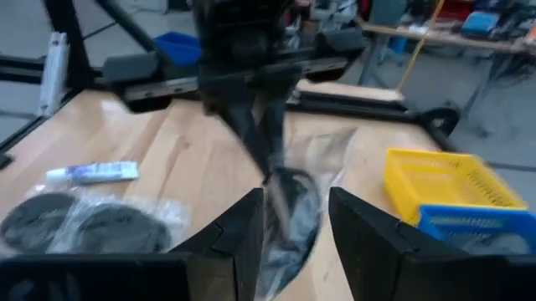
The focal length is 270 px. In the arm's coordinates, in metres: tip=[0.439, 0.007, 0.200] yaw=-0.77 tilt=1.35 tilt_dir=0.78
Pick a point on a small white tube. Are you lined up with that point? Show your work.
Small white tube: pixel (120, 170)
Going straight down, the gripper lands at: (284, 245)
Gap right in the picture: about -0.196 m
Gap up in the picture: about 0.209 m
Picture right, in the arm's axes = (cos(yaw), sin(yaw)) = (cos(-0.77), sin(-0.77)) = (0.718, -0.696)
Picture up, in the arm's axes = (-sin(yaw), cos(yaw)) = (0.696, 0.718)
Move = gap right * picture right + gap up * picture up = -0.196 * (0.718, -0.696) + 0.209 * (0.696, 0.718) = (0.005, 0.286) m
Target = tip + move = (0.439, 0.007) + (0.005, 0.286) = (0.444, 0.293) m
Distance to move = sqrt(0.005^2 + 0.286^2) = 0.286 m
Lined up (within 0.02 m)? 0.286 >= 0.02, so no
